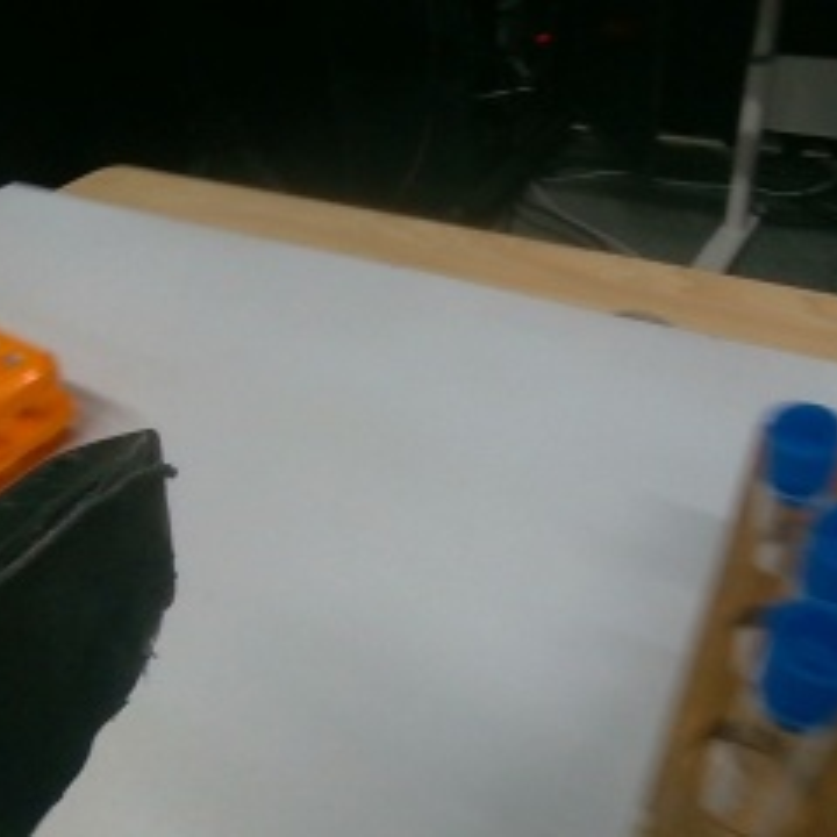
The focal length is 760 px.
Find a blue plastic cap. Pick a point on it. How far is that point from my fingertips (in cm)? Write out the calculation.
Where the fingertips would meet: at (519, 462), depth ≈ 11.2 cm
Blue plastic cap: at (821, 653), depth ≈ 11.7 cm
Forward = object depth - fingertip depth = 11.7 - 11.2 = 0.5 cm
Right of the fingertips ≈ 4.7 cm
Down from the fingertips ≈ 3.0 cm
Total distance = √(forward² + right² + down²) = √(0.5² + 4.7² + 3.0²) = 5.6 cm
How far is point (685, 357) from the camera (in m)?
0.381
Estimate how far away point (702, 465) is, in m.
0.323
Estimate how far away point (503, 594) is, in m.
0.282
